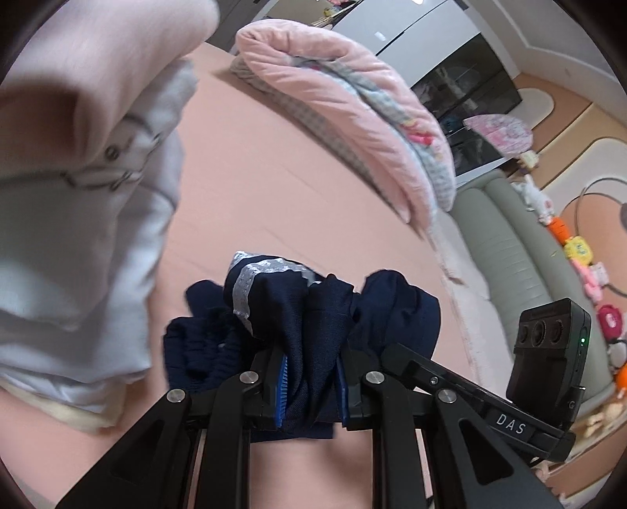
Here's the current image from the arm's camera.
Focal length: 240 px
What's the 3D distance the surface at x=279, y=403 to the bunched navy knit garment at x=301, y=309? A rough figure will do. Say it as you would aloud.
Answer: four centimetres
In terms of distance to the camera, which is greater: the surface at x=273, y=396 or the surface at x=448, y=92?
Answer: the surface at x=448, y=92
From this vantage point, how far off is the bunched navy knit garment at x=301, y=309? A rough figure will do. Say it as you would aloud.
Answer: ten centimetres
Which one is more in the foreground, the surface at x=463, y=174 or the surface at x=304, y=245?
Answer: the surface at x=304, y=245
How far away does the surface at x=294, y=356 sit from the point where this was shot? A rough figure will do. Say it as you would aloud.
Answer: nine centimetres
